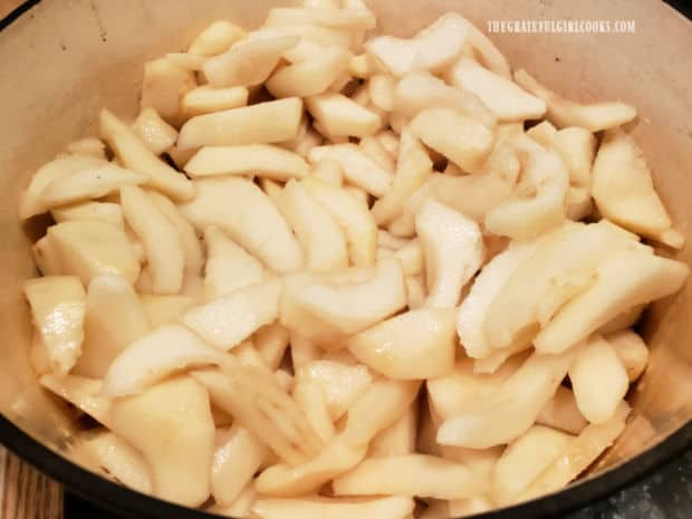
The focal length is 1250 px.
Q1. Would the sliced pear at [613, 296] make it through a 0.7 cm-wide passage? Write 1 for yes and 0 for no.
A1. 0

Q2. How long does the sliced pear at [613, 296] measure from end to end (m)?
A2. 0.059 m, roughly.

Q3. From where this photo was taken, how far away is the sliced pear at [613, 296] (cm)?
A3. About 43.6 cm from the camera.

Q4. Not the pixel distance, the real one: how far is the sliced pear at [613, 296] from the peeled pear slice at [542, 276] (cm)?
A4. 2.5 cm or so.

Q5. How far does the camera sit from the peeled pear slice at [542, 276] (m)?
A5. Around 0.443 m.

